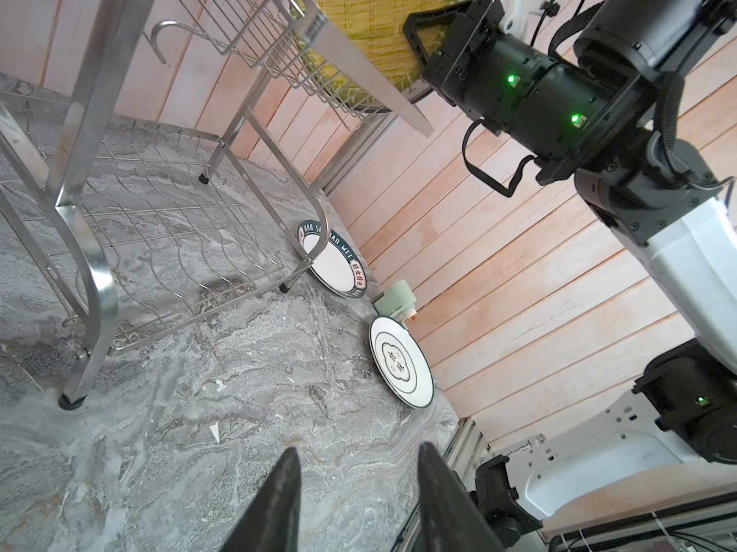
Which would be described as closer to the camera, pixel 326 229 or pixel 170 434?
pixel 170 434

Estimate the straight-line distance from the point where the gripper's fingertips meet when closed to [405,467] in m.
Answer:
0.482

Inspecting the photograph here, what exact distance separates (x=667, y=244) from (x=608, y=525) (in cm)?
68.2

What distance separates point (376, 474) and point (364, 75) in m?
0.467

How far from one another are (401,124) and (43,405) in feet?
2.856

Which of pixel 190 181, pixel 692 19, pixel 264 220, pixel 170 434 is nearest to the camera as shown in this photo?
pixel 692 19

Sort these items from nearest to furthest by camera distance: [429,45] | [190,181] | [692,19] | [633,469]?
1. [692,19]
2. [429,45]
3. [633,469]
4. [190,181]

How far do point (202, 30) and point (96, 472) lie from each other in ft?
1.873

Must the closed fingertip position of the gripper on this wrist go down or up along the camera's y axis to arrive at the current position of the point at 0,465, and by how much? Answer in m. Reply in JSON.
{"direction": "down", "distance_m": 0.071}

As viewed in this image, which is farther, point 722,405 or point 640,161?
point 722,405

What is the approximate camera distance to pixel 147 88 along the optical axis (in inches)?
19.89

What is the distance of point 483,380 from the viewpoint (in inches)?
30.78

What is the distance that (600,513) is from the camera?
67.5 centimetres

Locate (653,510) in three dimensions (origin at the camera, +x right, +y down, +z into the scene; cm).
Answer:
(56.3, 43.4, 61.7)

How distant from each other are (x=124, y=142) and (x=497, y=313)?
79.6 centimetres

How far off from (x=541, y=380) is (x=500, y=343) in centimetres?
11.3

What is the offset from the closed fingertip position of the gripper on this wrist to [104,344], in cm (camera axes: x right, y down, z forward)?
(-18.0, -0.9, 11.6)

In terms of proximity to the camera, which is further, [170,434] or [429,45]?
[429,45]

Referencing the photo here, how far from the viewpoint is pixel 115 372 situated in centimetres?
28.6

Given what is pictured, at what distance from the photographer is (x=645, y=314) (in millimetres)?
639

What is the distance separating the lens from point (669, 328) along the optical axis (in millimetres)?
622

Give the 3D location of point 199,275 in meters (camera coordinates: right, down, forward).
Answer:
(-0.234, 0.000, 0.421)

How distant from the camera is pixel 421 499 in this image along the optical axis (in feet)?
0.280

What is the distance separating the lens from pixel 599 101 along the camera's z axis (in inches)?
9.21

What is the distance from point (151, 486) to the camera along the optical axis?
258mm

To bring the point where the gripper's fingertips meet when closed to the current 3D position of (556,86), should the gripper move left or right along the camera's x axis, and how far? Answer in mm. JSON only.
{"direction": "right", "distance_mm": 145}

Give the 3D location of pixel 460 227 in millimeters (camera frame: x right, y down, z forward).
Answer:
(233, -115, 802)
